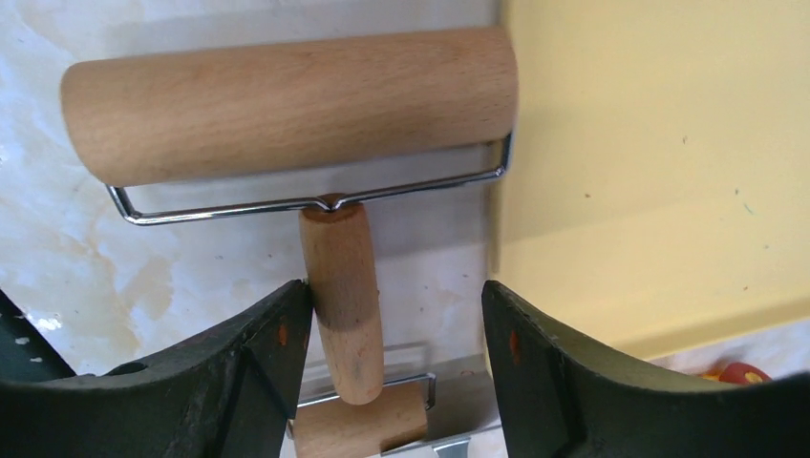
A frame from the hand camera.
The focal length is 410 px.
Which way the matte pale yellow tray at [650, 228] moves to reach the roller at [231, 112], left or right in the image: left.
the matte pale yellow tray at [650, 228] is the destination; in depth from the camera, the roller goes farther
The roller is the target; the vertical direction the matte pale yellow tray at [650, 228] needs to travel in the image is up.
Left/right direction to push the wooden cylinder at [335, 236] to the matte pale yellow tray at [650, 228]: right.
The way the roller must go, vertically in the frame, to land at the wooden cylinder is down.
